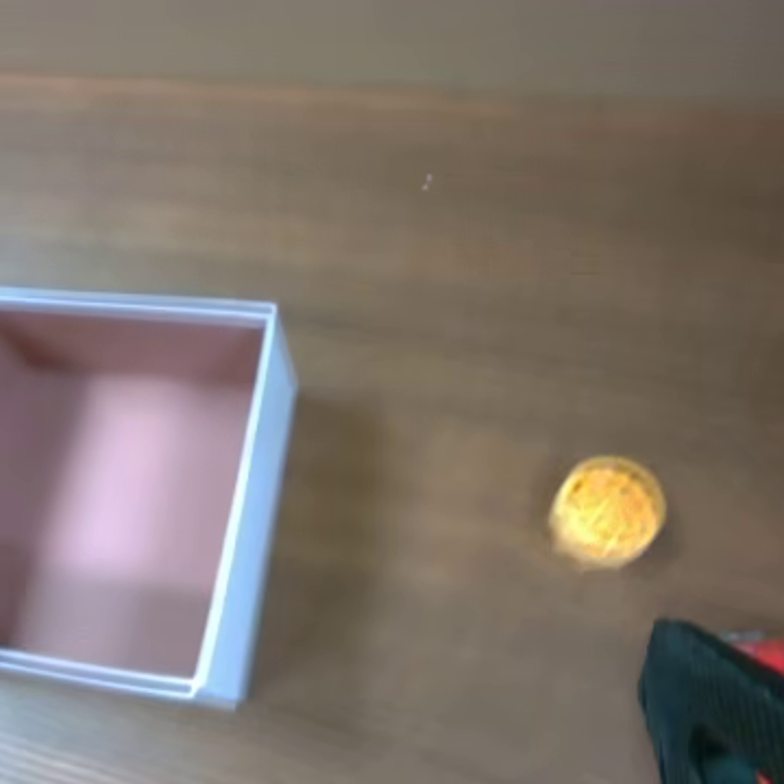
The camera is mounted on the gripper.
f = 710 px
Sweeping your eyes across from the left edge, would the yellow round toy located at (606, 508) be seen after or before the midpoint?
after
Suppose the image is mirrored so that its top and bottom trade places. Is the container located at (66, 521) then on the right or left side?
left
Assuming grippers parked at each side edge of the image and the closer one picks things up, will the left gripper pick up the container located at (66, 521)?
yes
